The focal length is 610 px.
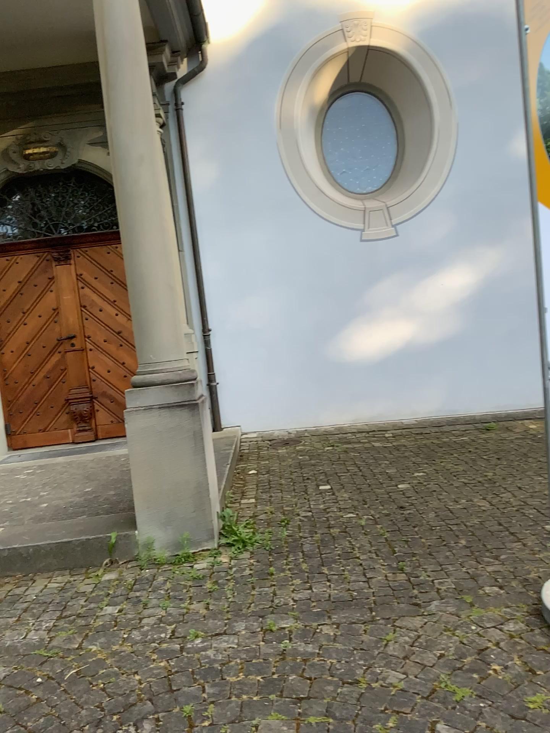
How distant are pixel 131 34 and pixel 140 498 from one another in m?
2.55

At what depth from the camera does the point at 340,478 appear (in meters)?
4.66

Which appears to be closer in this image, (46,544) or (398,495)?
(46,544)

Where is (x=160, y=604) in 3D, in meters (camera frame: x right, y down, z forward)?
(-0.50, 1.09, 2.70)

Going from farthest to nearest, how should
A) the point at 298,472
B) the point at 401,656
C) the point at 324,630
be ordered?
the point at 298,472, the point at 324,630, the point at 401,656

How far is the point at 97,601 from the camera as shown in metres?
2.81

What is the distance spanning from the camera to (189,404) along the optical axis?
3355 millimetres

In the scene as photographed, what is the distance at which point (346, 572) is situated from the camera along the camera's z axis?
286 centimetres

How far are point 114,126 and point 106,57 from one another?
37cm

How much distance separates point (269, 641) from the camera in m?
2.30

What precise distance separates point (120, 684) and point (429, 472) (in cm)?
303

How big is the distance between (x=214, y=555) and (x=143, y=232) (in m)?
1.78

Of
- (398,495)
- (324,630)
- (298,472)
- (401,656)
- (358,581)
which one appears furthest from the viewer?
(298,472)

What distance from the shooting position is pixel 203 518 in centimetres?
339

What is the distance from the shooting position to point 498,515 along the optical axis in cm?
347

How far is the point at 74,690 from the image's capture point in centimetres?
211

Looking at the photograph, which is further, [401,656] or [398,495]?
[398,495]

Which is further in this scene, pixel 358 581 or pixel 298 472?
pixel 298 472

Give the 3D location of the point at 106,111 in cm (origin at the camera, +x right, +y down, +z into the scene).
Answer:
(-92, -136, 335)

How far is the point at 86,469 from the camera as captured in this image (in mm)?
4629

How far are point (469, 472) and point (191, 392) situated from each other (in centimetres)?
229

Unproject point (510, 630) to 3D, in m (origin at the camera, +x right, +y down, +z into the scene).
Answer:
(0.87, 1.00, 2.24)

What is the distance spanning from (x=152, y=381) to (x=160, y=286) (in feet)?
1.73
